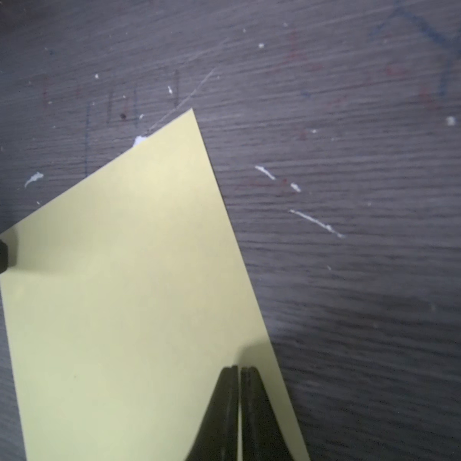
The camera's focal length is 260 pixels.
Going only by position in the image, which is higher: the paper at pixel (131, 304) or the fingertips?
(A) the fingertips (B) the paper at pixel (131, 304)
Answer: (B)
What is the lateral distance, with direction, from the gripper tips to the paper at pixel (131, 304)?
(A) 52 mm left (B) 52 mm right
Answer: (A)
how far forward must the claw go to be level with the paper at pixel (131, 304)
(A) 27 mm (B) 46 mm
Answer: (A)
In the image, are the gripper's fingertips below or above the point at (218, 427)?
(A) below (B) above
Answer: (B)
